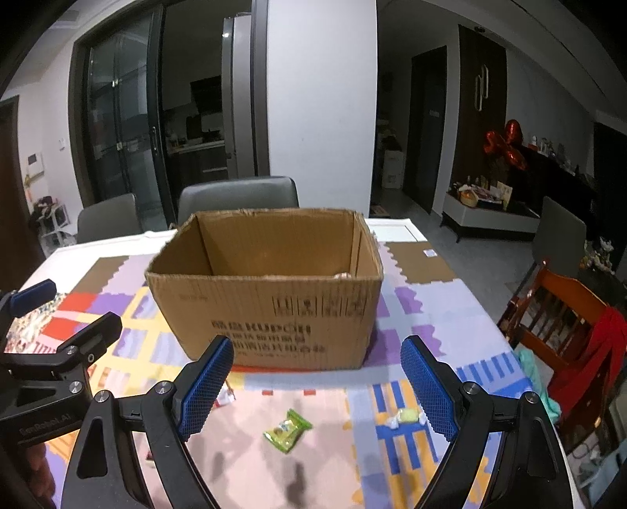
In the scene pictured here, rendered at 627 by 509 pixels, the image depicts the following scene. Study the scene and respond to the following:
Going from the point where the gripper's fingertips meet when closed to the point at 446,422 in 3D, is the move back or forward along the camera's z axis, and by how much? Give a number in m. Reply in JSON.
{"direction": "back", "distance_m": 0.066}

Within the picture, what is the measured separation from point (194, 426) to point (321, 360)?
21.1 centimetres

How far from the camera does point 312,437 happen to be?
0.214 m

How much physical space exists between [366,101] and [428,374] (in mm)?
1393

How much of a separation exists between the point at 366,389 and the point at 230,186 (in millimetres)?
634

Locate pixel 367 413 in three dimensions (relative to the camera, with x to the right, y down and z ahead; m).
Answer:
(0.057, 0.164, 0.237)

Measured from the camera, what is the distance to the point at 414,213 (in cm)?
264.7

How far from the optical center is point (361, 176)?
1335 millimetres

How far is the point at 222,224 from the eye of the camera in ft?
1.050

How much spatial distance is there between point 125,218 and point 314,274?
2.619 feet

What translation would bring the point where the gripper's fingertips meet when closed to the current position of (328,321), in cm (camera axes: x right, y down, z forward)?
(0.9, 1.1, 9.3)

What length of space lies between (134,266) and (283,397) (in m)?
0.495

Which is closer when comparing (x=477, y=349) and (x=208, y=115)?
(x=477, y=349)

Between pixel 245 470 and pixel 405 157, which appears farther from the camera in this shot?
pixel 405 157

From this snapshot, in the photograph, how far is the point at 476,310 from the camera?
36.1 centimetres

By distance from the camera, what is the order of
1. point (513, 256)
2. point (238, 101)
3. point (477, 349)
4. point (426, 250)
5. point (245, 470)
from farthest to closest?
point (513, 256), point (238, 101), point (426, 250), point (477, 349), point (245, 470)

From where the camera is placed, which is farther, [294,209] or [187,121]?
[187,121]

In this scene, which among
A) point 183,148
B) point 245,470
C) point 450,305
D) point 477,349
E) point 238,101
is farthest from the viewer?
point 183,148

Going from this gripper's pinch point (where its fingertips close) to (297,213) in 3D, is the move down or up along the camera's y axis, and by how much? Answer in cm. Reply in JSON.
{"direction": "up", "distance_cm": 11.1}

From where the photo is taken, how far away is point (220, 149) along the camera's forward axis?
2.824 metres

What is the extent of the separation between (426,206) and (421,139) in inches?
36.58

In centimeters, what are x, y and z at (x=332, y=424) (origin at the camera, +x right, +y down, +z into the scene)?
(1.6, 17.1, 22.7)

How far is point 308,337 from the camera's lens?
23.9cm

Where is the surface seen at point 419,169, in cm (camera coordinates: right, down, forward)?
(135.8, -133.1, 280.2)

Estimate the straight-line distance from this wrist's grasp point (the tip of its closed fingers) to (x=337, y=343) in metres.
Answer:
0.125

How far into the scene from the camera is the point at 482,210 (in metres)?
1.851

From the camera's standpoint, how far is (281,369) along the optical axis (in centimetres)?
28.7
